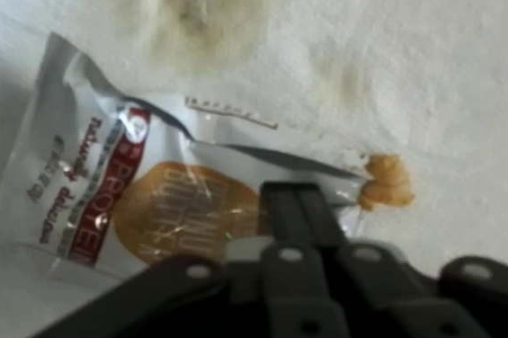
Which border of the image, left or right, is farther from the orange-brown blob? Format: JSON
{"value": "left"}
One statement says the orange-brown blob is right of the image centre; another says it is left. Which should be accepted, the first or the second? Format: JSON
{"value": "the first"}
